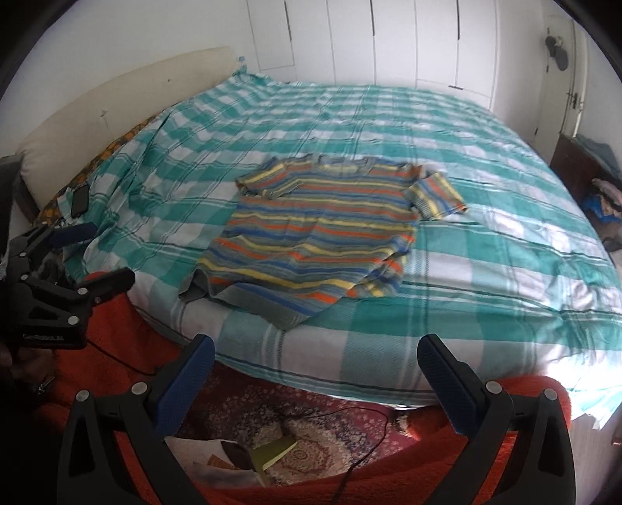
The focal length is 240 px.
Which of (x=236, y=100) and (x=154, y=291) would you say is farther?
(x=236, y=100)

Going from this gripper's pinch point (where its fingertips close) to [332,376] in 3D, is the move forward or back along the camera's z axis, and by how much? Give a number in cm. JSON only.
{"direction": "forward", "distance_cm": 14.8}

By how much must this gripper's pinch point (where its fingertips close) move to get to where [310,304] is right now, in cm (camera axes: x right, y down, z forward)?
(-0.6, 1.0, 16.5)

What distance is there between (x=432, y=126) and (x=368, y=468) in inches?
40.19

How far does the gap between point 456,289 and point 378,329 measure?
0.466 ft

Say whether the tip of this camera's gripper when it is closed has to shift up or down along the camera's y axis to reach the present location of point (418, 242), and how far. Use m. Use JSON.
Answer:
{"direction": "up", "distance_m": 0.078}

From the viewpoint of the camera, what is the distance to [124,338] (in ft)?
0.98

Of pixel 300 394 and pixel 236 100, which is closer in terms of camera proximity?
pixel 300 394

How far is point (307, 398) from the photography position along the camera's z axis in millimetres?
658

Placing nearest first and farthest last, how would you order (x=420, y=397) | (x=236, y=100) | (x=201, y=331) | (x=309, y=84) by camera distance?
(x=420, y=397) < (x=201, y=331) < (x=236, y=100) < (x=309, y=84)

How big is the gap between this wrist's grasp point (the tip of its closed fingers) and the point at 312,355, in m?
0.17

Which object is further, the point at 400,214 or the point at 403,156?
the point at 403,156

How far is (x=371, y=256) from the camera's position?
340 mm

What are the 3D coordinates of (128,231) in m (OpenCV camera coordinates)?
(-0.515, -0.099, 0.507)

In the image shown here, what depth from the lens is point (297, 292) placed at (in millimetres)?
320

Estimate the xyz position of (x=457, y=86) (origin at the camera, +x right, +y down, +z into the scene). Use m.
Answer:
(1.344, -1.706, 1.462)

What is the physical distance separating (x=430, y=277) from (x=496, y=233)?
0.21 metres

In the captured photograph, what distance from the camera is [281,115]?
3.082 feet

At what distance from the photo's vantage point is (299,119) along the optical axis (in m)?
0.88

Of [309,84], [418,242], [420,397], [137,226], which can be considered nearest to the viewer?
[420,397]

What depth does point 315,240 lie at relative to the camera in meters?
0.40

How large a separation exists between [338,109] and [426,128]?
1.445 feet

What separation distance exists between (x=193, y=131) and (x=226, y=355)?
91.9cm

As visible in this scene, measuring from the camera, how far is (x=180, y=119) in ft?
2.49

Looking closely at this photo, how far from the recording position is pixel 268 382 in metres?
0.70

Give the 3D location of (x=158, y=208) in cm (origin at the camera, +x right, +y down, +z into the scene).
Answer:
(-45.9, -17.3, 57.5)

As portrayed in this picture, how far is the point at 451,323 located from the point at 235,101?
135.7 cm
